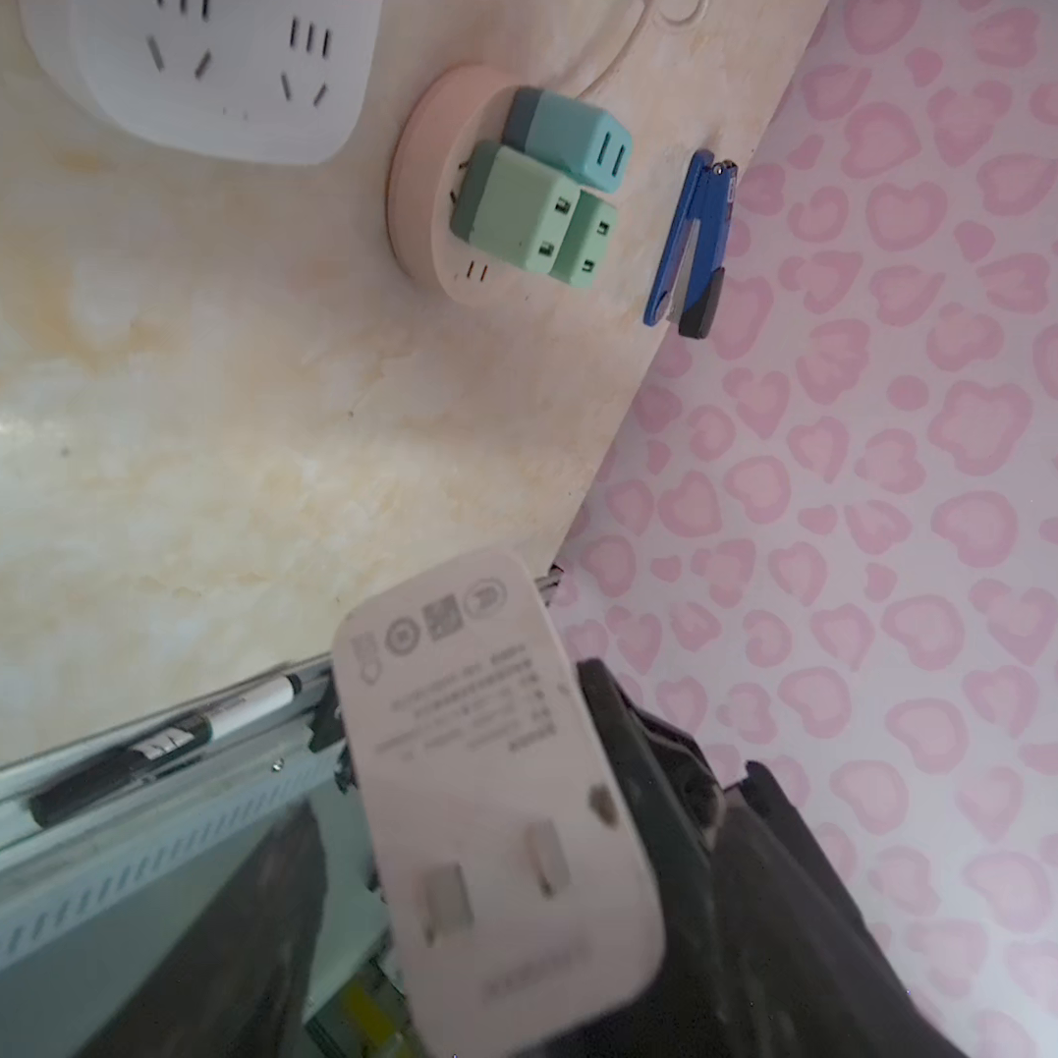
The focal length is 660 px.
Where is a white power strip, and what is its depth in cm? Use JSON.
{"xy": [213, 53], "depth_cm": 18.5}
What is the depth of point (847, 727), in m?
0.704
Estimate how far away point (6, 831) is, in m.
0.294
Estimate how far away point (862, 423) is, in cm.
69.5
